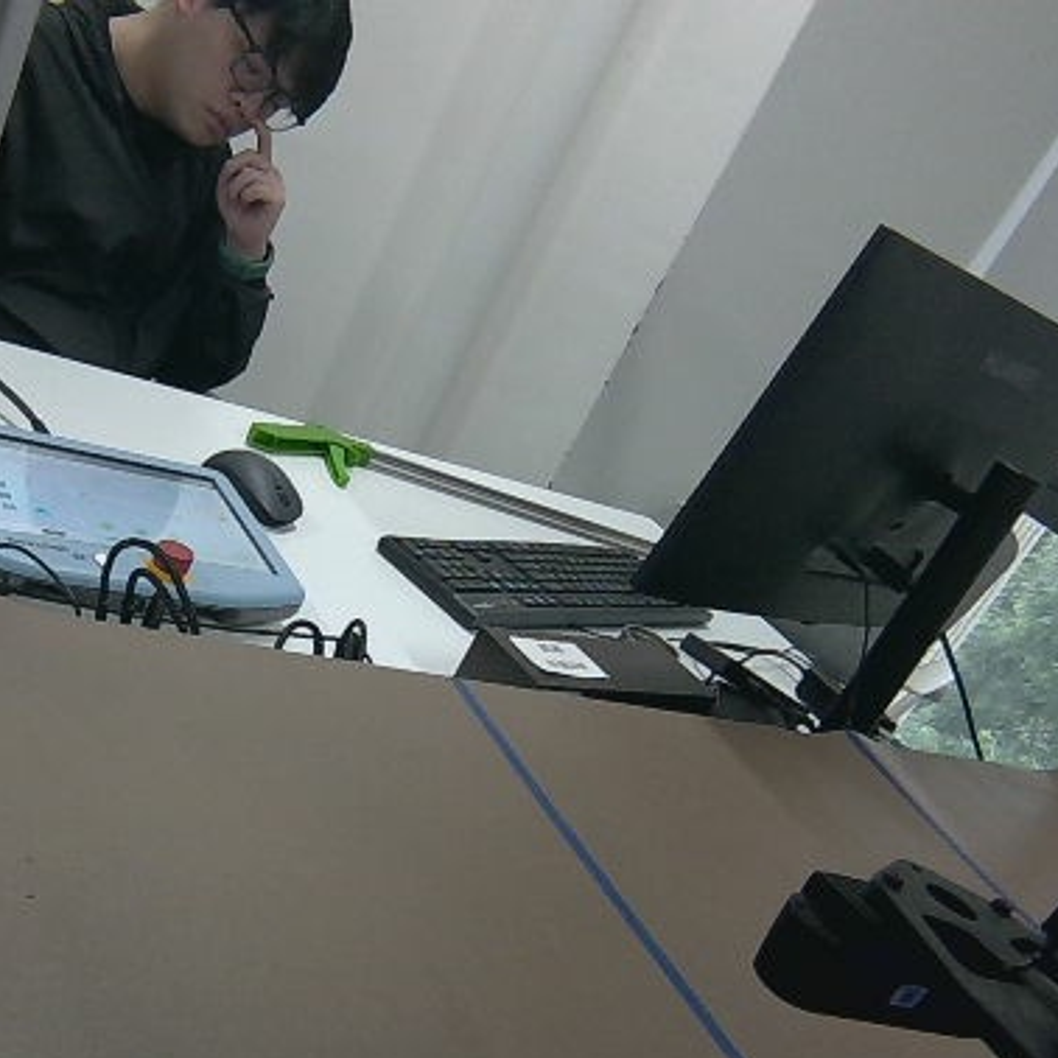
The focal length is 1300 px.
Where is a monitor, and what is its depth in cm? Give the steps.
Location: (891, 454)
Opposite edges: (776, 617), (1009, 298)
Apparent size = √((1009 − 776)² + (617 − 298)²) = 395 px
Actual size ≈ 31.0 cm
Depth = focal length × actual size / apparent size = 1300 × 31.0 / 395 = 102.0 cm
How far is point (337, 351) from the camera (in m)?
2.847
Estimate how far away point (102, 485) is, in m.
1.032
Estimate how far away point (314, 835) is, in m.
0.614
